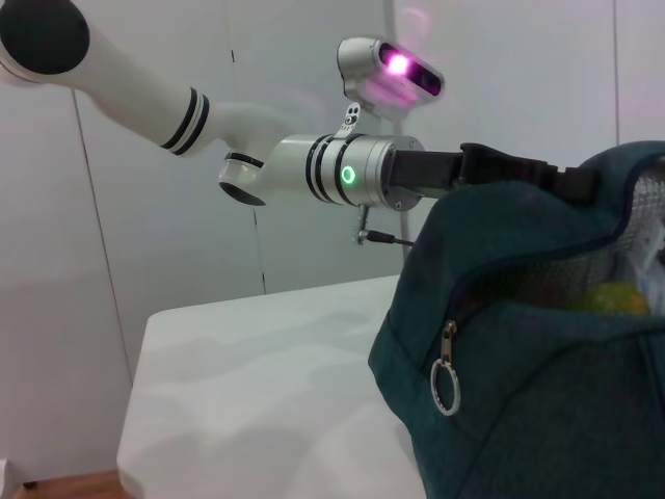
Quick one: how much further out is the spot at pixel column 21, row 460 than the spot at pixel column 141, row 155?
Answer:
The distance from the camera to the spot at pixel column 21, row 460 exceeds that to the spot at pixel column 141, row 155 by 0.25 m.
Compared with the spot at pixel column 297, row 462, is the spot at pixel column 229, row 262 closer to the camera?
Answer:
no
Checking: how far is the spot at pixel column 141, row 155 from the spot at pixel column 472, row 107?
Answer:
Going straight from the spot at pixel column 141, row 155 to the spot at pixel column 472, row 107 covers 0.72 m.
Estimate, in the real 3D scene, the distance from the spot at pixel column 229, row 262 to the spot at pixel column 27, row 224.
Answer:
The 3D distance between the spot at pixel column 229, row 262 and the spot at pixel column 27, row 224 comes to 0.44 m.
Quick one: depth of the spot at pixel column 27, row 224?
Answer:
Judging by eye, the spot at pixel column 27, row 224 is 1.38 m from the camera.
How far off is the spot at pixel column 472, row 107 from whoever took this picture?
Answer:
Measured from the camera, the spot at pixel column 472, row 107 is 0.95 m away.
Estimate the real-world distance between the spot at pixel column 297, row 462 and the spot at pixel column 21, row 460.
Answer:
Measured in 3D, the distance from the spot at pixel column 297, row 462 to the spot at pixel column 21, row 460 is 1.40 m.
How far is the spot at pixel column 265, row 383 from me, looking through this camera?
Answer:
From where the picture was taken, the spot at pixel column 265, row 383 is about 0.59 m away.
